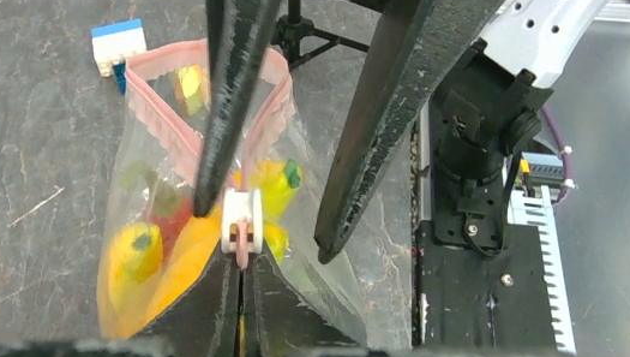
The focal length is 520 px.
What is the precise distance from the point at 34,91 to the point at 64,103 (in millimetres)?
48

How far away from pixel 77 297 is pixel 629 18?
74.4 cm

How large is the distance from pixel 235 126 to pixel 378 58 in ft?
0.126

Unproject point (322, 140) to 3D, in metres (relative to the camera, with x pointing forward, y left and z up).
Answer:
(0.586, -0.006, 0.043)

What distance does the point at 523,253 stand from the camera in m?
0.516

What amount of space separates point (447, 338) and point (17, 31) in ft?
2.154

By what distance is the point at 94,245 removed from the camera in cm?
49.8

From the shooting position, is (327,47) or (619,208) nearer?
(619,208)

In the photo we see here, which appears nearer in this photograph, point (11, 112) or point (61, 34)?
point (11, 112)

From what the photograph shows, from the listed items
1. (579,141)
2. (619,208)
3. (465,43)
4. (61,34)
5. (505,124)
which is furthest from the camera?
(61,34)

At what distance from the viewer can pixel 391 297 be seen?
488 mm

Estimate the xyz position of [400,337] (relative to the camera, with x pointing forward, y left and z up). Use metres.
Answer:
(0.468, -0.073, -0.139)

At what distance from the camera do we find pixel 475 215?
20.70 inches

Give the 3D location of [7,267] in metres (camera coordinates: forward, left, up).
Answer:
(0.479, 0.304, -0.088)

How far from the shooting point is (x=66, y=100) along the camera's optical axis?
1.979 feet

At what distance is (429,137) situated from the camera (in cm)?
58.7

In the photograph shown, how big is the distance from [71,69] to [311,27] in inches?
12.18

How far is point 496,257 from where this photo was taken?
20.18 inches

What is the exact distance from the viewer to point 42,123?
22.85 inches

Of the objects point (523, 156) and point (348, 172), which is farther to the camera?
point (523, 156)

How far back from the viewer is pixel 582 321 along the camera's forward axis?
0.485 m

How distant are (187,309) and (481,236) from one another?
0.467 meters

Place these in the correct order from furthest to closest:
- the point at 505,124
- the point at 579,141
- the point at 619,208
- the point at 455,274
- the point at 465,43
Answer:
1. the point at 579,141
2. the point at 619,208
3. the point at 455,274
4. the point at 505,124
5. the point at 465,43
